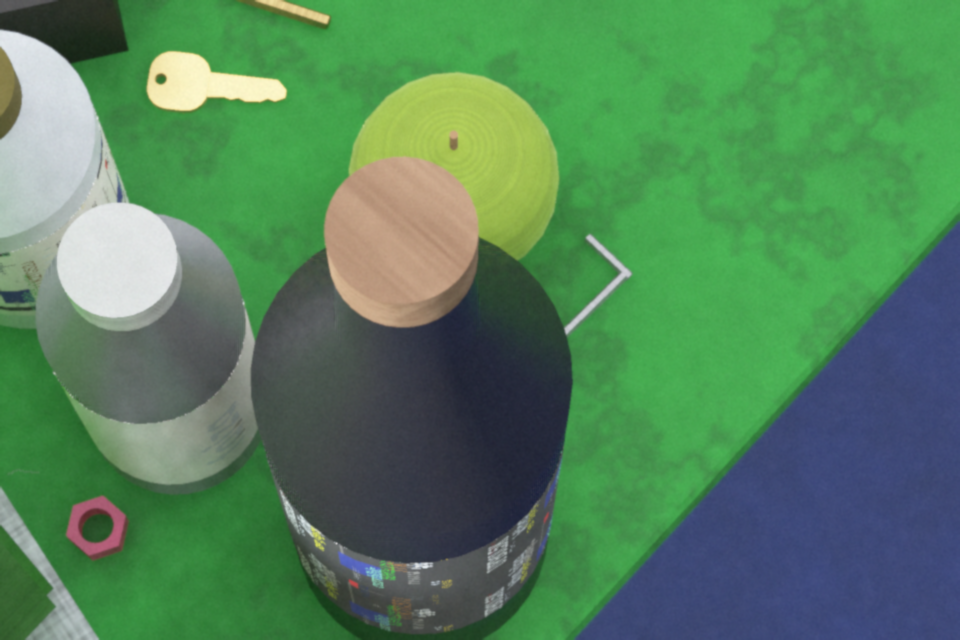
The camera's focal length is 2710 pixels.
**The hex key at pixel [605, 290] to the bottle at pixel [413, 411], how far? Use a full sentence.**
The vector from the hex key at pixel [605, 290] to the bottle at pixel [413, 411] has a length of 0.251 metres.

**Given the spot at [469, 573] and the bottle at pixel [413, 411], return the one closer to the camera. Use a full sentence.**
Of the bottle at pixel [413, 411] and the spot at [469, 573], the one nearer the lens is the bottle at pixel [413, 411].

**depth from camera for the hex key at pixel [605, 290]
Use a full sentence.**
The hex key at pixel [605, 290] sits 0.835 metres from the camera.

**which one is more distant the spot at [363, 220] or the spot at [637, 489]
Use a full sentence.**
Comparing the spot at [637, 489] and the spot at [363, 220], the more distant object is the spot at [637, 489].

**So how far away from us is the spot at [445, 432] in this picture? Use a full sentence.**
The camera is separated from the spot at [445, 432] by 0.599 metres.

**From where the camera sits, does the spot at [919, 353] lie nearer than the spot at [848, 247]? Write 1 for yes and 0 for no.**
0

**How far away does the spot at [456, 403] sit from the point where this was shot? Use a full sentence.**
In camera coordinates, the spot at [456, 403] has a depth of 0.593 metres.

